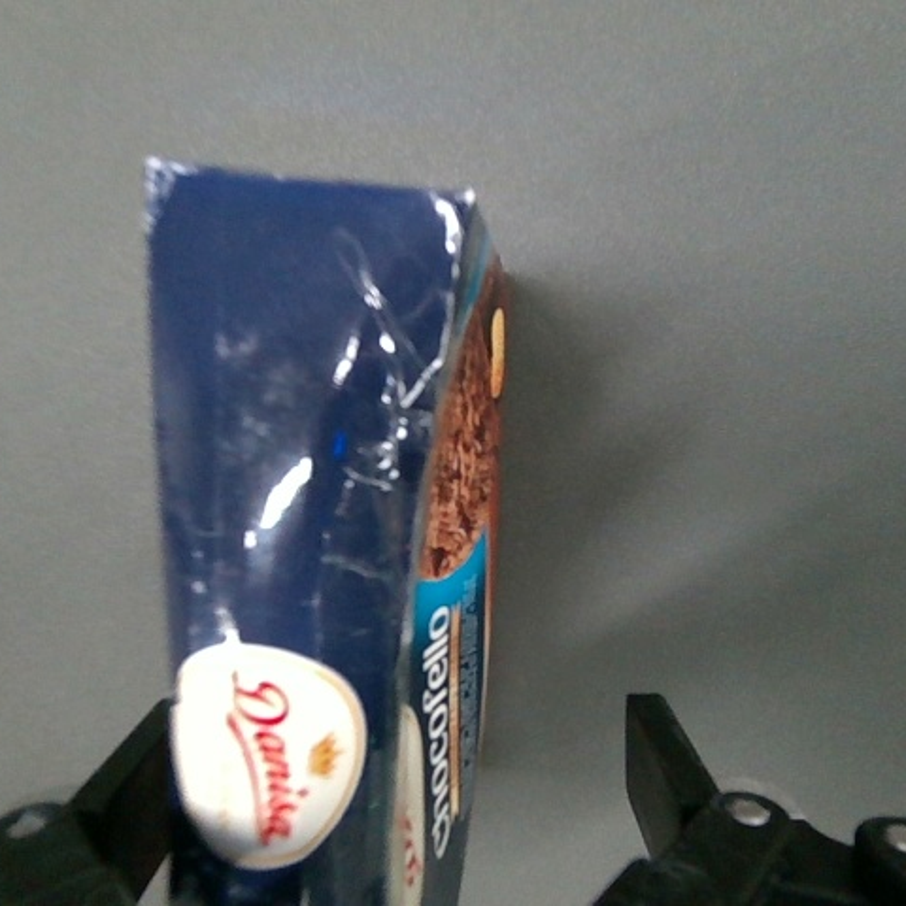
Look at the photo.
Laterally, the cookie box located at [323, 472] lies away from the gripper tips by 6mm left.
